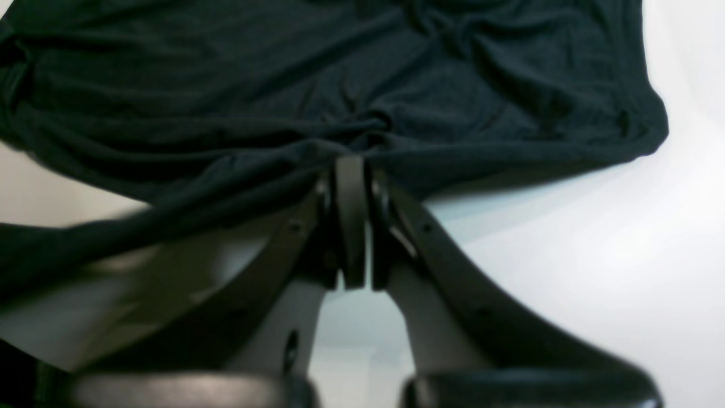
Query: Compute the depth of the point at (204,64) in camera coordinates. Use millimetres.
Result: 240
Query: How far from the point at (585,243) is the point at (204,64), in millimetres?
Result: 300
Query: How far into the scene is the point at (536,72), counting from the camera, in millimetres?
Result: 225
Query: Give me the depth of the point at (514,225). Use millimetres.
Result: 202
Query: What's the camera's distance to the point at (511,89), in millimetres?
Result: 219
